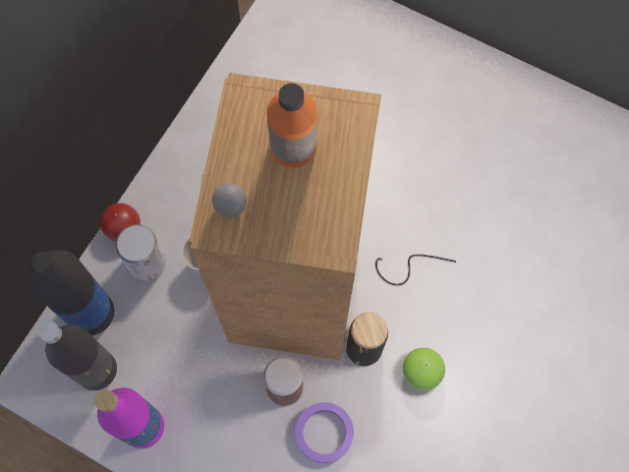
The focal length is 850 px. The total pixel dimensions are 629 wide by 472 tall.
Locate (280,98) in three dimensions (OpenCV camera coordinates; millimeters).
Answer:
(-39, -158, 984)

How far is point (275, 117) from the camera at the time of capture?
1.010 meters

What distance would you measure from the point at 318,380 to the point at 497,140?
60.2cm

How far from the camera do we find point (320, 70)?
176.5 centimetres

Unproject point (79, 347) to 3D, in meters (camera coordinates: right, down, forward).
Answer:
(-0.371, 0.176, 1.347)

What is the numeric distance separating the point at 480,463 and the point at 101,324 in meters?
0.718

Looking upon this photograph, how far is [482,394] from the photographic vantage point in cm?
154.2

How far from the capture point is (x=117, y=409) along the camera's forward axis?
1263 mm

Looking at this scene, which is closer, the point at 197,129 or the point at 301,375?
the point at 301,375

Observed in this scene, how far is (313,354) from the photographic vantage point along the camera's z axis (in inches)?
61.06

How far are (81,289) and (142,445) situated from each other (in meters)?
0.302

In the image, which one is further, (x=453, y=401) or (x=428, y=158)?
(x=428, y=158)

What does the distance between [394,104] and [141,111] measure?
24.18 inches

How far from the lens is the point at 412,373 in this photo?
4.899 feet

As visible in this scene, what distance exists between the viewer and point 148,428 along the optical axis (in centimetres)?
139.6

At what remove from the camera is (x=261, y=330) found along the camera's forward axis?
1.436 m

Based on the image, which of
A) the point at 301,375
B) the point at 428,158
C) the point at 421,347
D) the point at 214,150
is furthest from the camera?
the point at 428,158
